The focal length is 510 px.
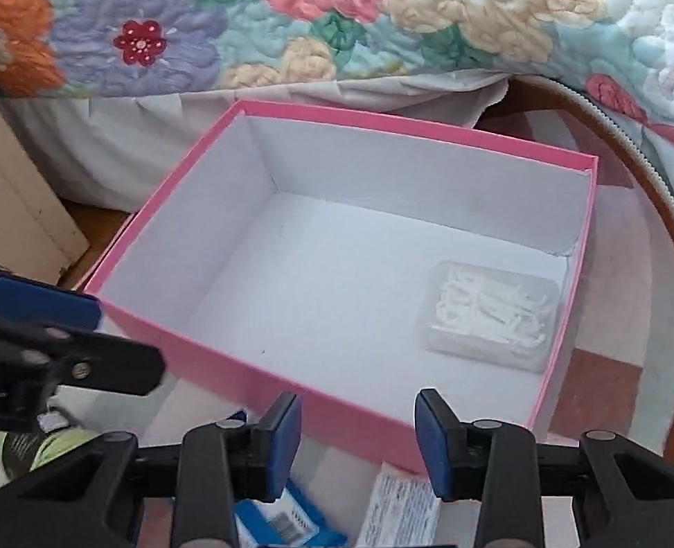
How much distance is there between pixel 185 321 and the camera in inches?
16.29

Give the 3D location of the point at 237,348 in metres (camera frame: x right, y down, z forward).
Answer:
(-0.078, 0.058, 0.393)

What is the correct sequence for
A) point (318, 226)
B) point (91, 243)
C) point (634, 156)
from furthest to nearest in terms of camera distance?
point (91, 243), point (318, 226), point (634, 156)

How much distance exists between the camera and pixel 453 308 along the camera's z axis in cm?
34.5

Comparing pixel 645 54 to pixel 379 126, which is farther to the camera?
pixel 379 126

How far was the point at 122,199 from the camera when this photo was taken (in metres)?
0.515

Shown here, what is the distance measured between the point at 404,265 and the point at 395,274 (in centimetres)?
1.0

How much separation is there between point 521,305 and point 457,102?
167mm

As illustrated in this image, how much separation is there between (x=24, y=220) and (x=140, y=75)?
0.179 m

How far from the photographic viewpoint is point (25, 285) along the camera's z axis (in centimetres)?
17.6

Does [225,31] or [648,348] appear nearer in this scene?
[648,348]

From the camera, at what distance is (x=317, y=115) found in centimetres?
37.9

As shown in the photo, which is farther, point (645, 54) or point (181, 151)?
point (181, 151)

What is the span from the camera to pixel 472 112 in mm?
385

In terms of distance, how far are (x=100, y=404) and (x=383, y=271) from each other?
0.260 m

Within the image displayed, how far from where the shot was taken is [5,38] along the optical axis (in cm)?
37.8

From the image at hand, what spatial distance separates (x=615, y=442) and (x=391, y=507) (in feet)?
0.733

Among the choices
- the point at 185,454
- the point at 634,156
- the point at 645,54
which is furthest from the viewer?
the point at 634,156

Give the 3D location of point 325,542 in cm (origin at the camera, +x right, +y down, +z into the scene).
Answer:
(-0.8, 15.8, 27.4)

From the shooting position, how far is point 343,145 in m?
0.394

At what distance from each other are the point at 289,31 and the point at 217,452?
0.392m

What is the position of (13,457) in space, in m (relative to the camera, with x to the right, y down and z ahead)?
(-0.223, 0.124, 0.286)

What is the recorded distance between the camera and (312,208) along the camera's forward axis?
465mm
